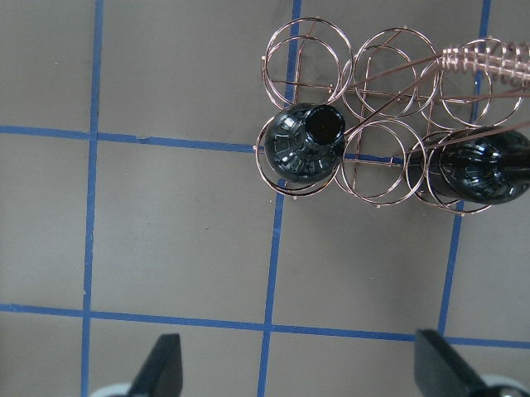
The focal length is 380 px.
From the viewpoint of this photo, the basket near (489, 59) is seventeen centimetres away.
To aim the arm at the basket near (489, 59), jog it nine centimetres to the right and twelve centimetres up.
